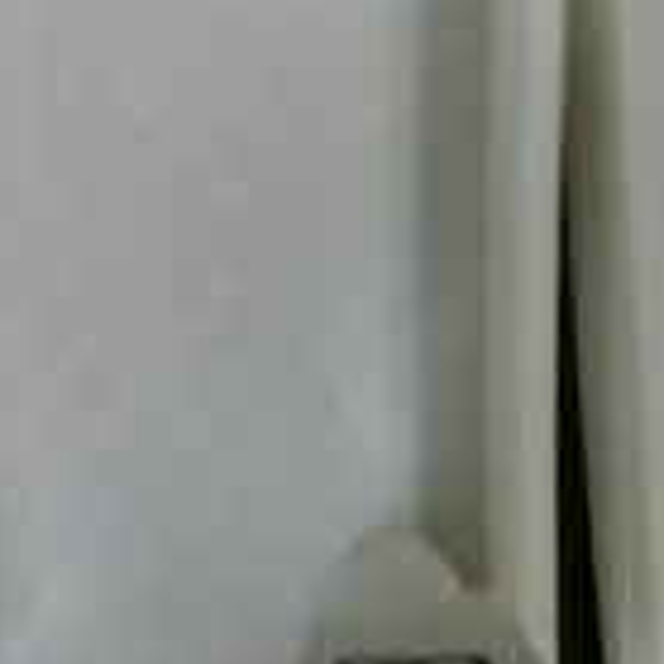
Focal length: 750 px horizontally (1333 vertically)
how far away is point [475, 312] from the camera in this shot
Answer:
approximately 5.8 inches
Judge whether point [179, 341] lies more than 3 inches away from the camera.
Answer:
yes
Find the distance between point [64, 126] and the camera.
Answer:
approximately 5.8 inches
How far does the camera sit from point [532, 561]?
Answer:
approximately 5.7 inches
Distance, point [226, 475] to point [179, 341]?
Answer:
approximately 0.7 inches
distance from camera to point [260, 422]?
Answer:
approximately 5.8 inches
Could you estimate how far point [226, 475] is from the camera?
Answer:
approximately 5.8 inches
